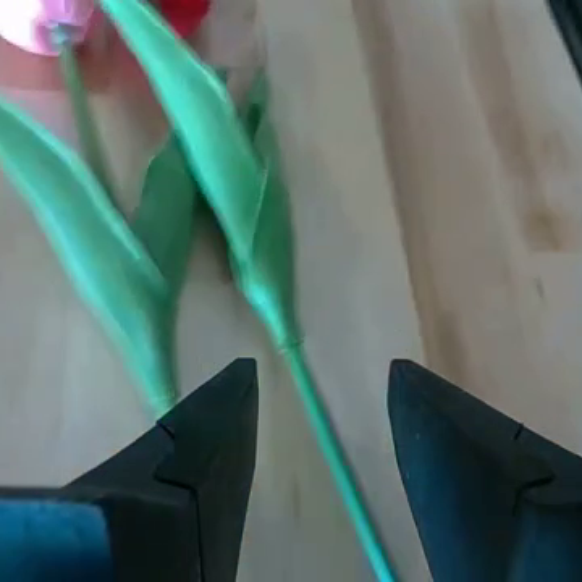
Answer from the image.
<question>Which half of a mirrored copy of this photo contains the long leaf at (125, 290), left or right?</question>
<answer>right</answer>
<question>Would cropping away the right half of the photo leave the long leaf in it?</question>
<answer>yes</answer>
